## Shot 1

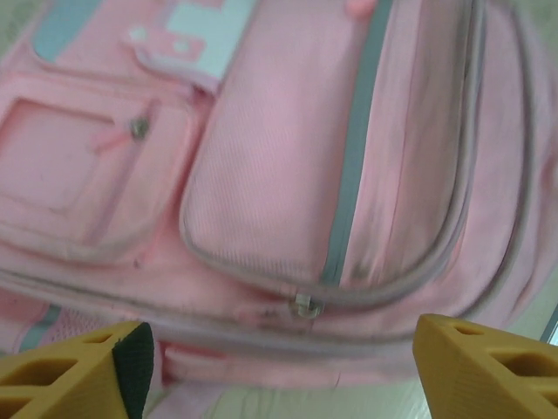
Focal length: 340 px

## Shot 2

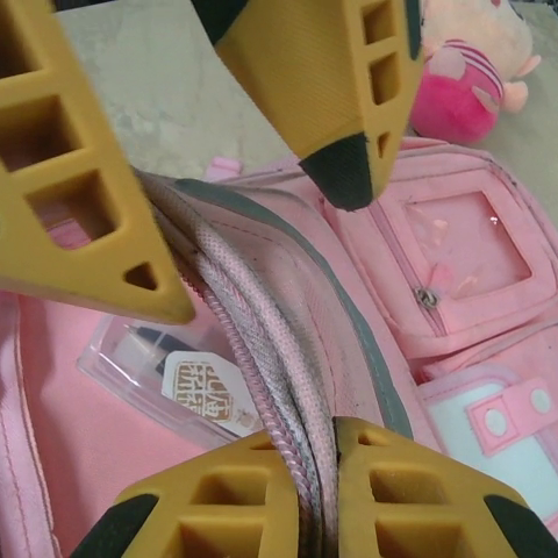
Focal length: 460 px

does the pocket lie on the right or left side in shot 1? left
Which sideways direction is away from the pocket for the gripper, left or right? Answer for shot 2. left
